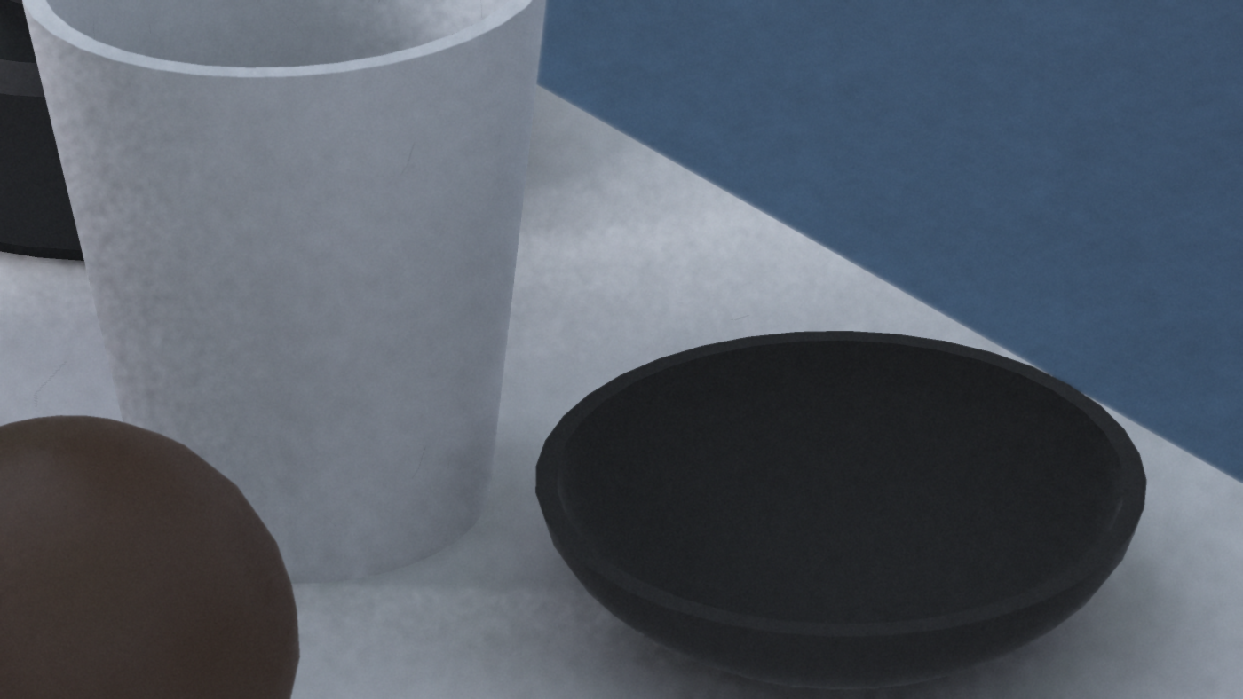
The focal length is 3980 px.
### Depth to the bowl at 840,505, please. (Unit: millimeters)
569 mm

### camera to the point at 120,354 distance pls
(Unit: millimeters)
553 mm

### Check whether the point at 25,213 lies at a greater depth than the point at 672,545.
Yes

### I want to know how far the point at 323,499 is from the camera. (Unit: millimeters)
552 mm

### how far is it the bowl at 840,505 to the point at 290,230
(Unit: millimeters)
95 mm

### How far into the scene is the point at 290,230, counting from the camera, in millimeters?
525 mm

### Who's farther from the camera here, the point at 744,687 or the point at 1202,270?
The point at 1202,270

